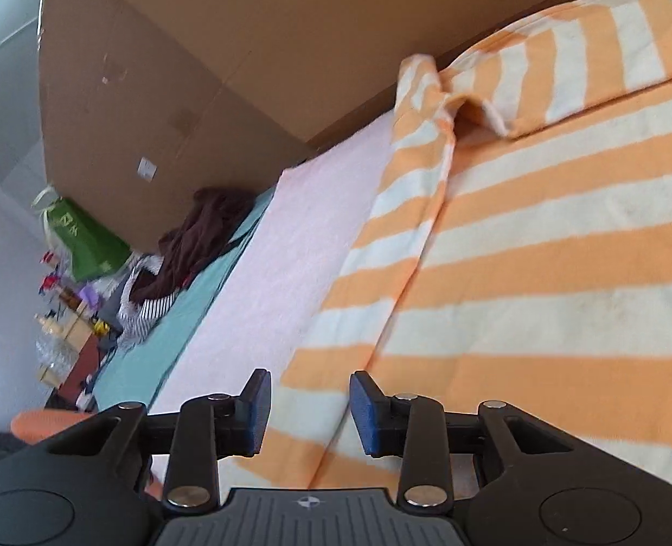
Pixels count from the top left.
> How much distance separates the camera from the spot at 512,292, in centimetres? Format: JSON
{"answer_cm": 15.1}
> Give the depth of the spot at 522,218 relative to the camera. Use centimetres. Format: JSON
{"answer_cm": 17.0}
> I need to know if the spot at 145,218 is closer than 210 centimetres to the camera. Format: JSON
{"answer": true}
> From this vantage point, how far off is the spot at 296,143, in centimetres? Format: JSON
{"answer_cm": 57.7}
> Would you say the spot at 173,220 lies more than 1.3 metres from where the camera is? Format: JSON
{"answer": false}
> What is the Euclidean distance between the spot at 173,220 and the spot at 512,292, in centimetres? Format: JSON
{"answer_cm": 95.7}
